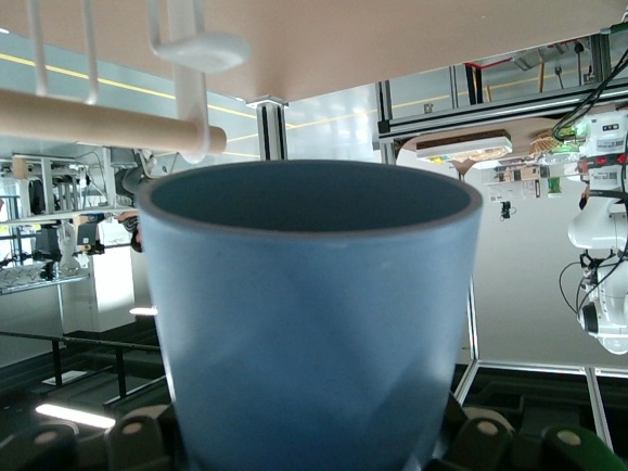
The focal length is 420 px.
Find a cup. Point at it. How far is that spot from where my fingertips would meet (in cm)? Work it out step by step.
Where the fingertips would meet: at (324, 374), depth ≈ 16.4 cm
Cup: at (309, 281), depth ≈ 7.1 cm
Ahead = object depth − fingertip depth = 7.1 − 16.4 = -9.3 cm
Right of the fingertips ≈ 0.3 cm
Down from the fingertips ≈ -5.1 cm
Total distance = √(ahead² + right² + down²) = √((-9.3)² + 0.3² + (-5.1)²) = 10.6 cm
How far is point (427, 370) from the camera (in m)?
0.088
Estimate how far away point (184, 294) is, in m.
0.078
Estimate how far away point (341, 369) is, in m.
0.078
